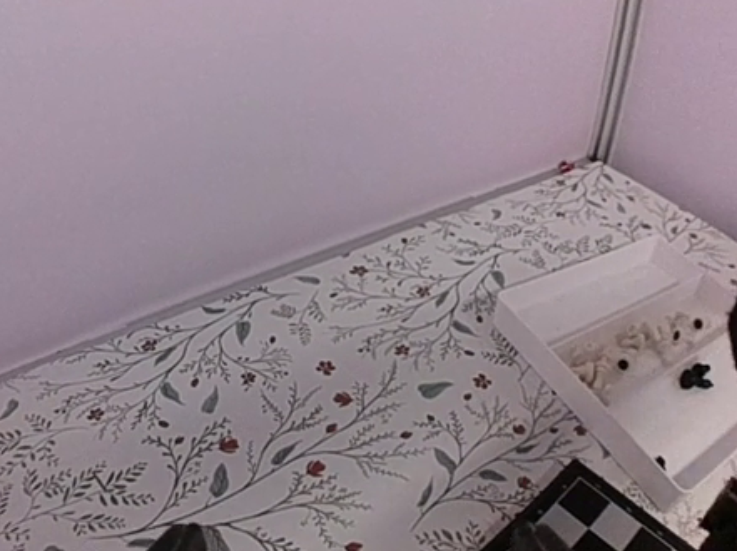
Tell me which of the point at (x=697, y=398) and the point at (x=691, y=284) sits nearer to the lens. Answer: the point at (x=697, y=398)
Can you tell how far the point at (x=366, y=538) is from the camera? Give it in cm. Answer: 38.2 cm
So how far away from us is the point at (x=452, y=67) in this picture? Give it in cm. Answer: 63.9 cm
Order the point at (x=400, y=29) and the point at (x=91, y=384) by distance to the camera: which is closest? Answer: the point at (x=91, y=384)
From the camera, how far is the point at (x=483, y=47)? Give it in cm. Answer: 65.0 cm
